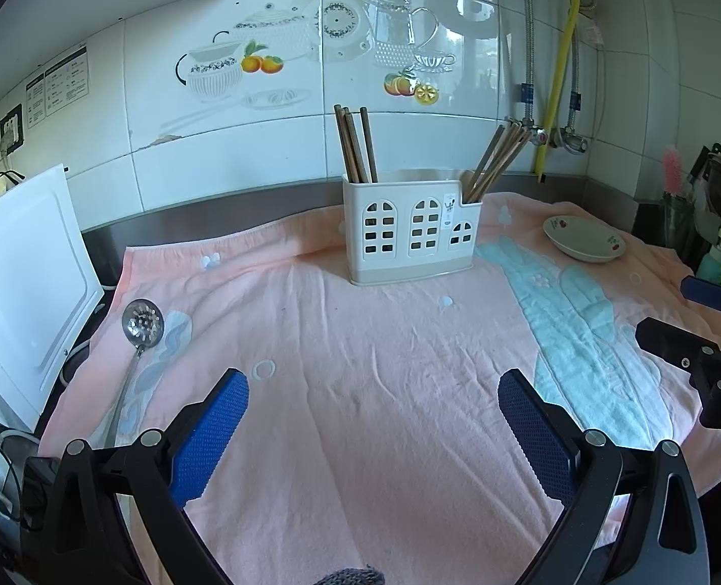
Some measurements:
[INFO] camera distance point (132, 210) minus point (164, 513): 377 mm
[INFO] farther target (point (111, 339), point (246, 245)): point (246, 245)
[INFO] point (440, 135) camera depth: 493 mm
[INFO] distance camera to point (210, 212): 449 mm
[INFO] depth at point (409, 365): 307 mm
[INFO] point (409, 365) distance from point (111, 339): 371 mm
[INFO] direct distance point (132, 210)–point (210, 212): 159 mm
